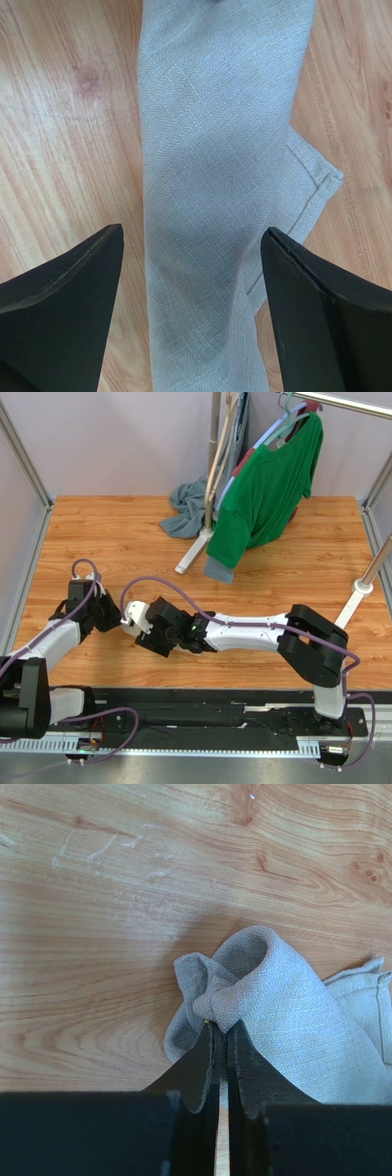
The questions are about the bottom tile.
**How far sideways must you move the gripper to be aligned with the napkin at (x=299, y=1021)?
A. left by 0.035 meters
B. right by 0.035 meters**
B.

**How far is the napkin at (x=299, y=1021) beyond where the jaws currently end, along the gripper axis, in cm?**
1.2 centimeters

